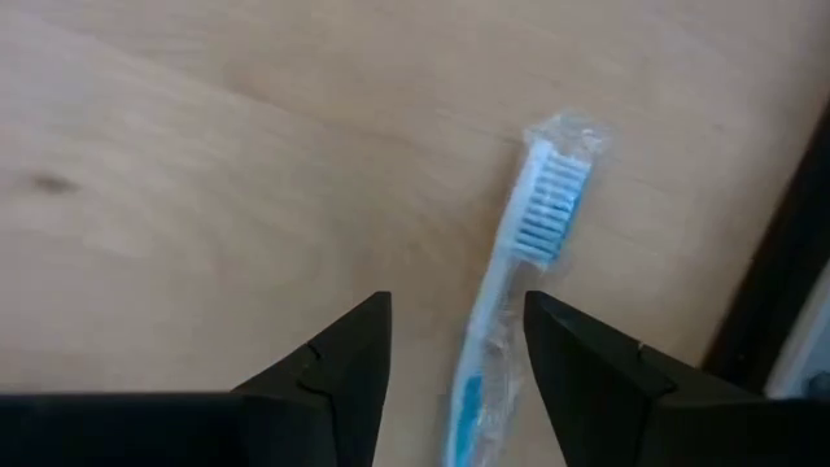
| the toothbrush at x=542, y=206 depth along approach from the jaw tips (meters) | 0.021 |
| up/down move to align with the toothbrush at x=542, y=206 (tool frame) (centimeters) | up by 2.1 |
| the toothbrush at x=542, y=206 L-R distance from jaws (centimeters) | right by 2.6 |
